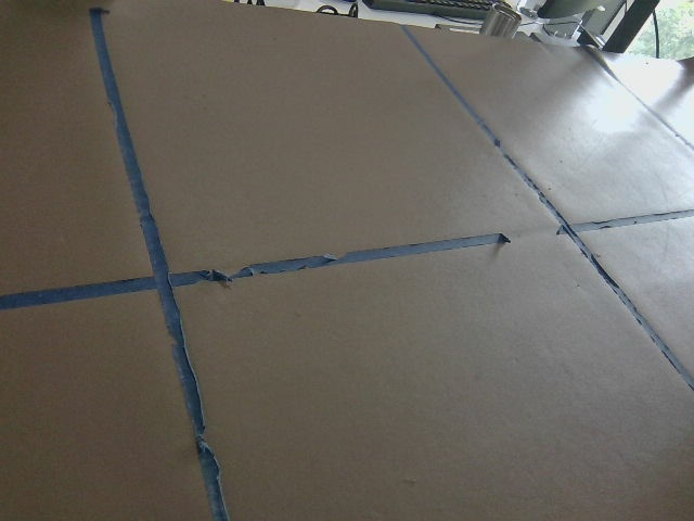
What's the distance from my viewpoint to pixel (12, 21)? 45.0 centimetres
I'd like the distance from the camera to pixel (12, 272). 29.8 centimetres
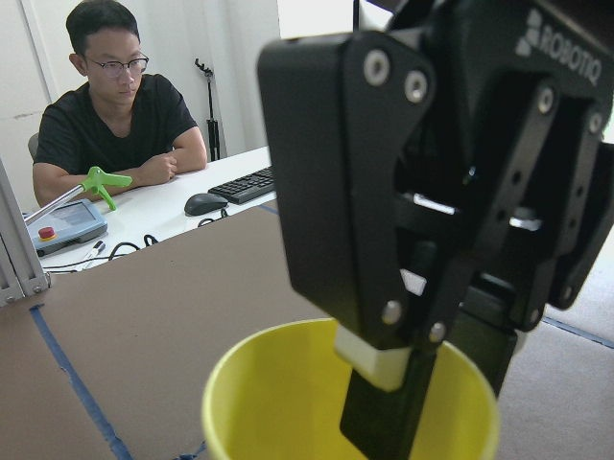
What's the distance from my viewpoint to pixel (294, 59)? 9.1 centimetres
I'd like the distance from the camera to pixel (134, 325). 52.7 centimetres
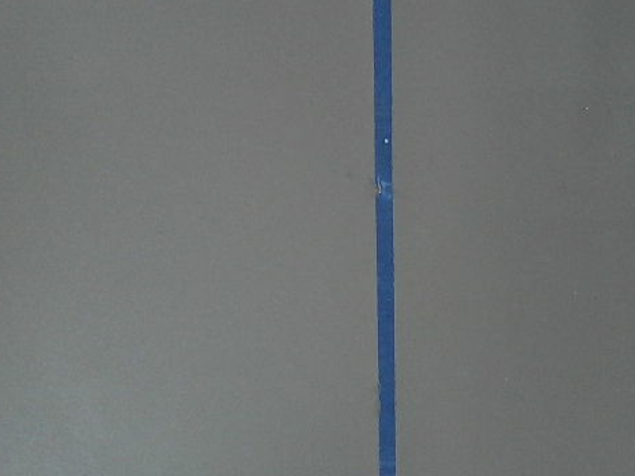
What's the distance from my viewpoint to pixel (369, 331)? 37.0 centimetres
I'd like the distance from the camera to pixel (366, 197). 36.1 centimetres
